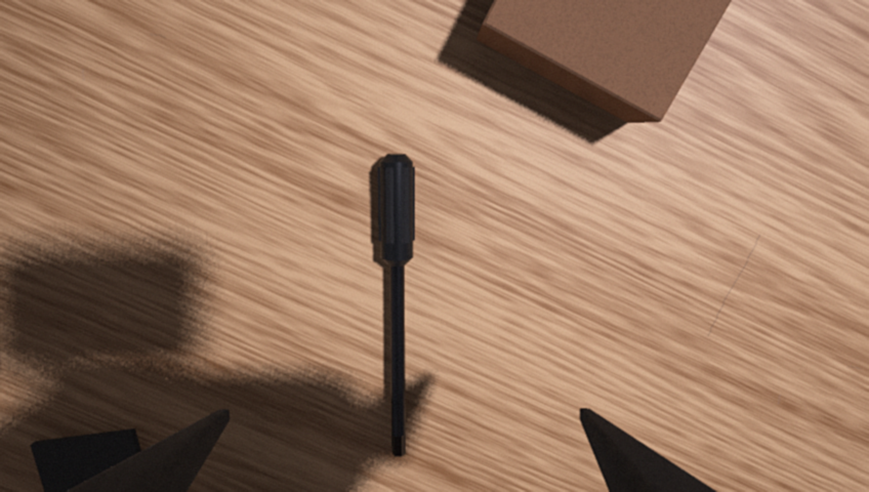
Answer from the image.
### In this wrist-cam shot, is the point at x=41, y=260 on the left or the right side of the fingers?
left

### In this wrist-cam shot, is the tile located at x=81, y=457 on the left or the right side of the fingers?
left

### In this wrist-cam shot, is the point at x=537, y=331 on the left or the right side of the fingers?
right

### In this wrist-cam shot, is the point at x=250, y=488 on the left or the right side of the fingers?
left

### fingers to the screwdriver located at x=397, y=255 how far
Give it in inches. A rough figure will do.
3 in

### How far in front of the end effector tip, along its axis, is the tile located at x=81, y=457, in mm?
88 mm

